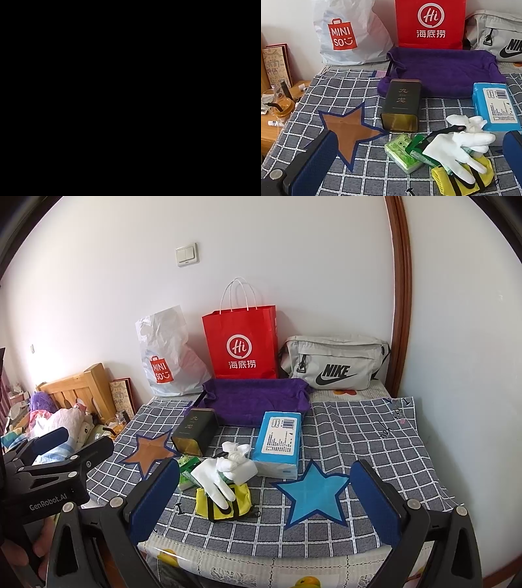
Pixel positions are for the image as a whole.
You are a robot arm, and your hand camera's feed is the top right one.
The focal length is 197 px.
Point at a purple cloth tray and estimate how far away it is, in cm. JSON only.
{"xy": [443, 71], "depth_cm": 62.5}
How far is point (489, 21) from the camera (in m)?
0.637
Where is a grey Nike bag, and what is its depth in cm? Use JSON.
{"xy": [510, 36], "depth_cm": 63.5}
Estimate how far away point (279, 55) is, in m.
0.757
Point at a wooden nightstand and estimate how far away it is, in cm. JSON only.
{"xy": [267, 125], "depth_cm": 60.8}
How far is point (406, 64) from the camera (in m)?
0.649
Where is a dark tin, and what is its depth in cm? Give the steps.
Pixel: (401, 105)
Opposite edges: (383, 104), (419, 107)
Size in the image = sqrt((419 - 383)^2 + (107 - 104)^2) = 36 px
Real size ≈ 7.9 cm
Depth = focal length * real size / size in the image = 197 * 7.9 / 36 = 43.2 cm
